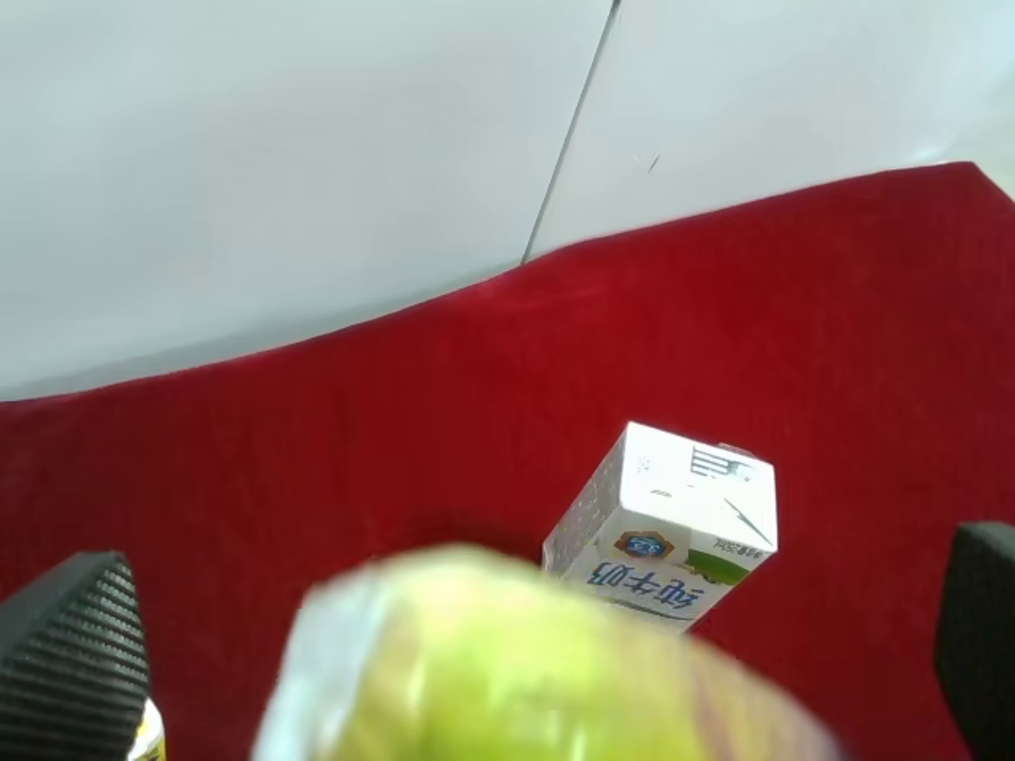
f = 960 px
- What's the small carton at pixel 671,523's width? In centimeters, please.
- About 7.9 cm.
